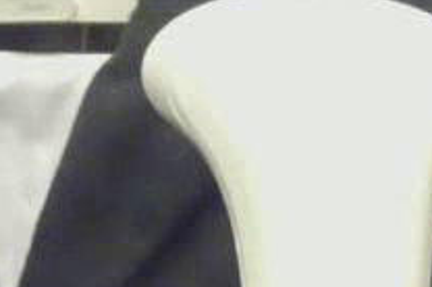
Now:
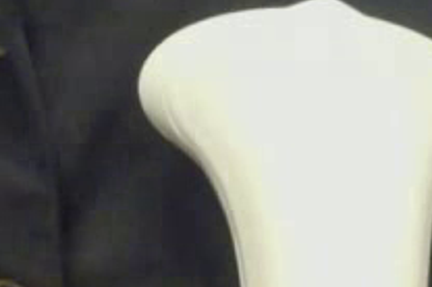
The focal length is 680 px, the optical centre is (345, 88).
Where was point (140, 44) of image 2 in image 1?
out of view
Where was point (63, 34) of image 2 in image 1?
out of view
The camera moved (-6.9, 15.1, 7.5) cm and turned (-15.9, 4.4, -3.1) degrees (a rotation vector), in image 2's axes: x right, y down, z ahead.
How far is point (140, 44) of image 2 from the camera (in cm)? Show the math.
Same point in image 1: out of view, so can't triangulate
Depth by eye ≈ 23.0 cm
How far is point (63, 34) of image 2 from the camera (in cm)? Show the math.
Same point in image 1: out of view, so can't triangulate
Depth by eye ≈ 22.6 cm
